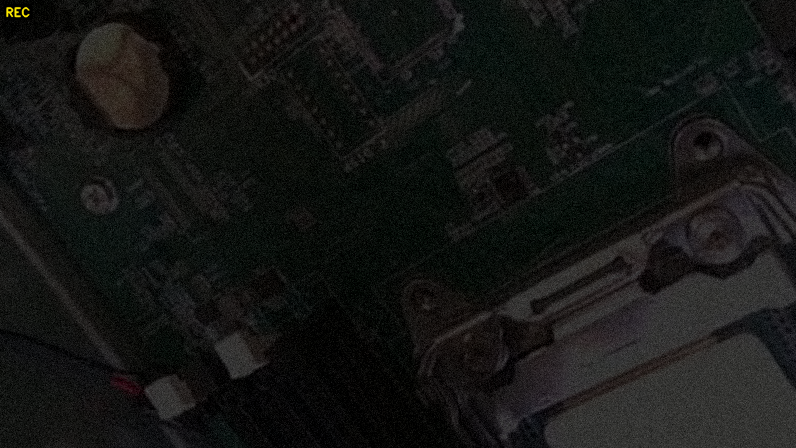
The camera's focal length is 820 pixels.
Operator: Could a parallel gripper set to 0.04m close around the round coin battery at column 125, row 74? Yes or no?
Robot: yes
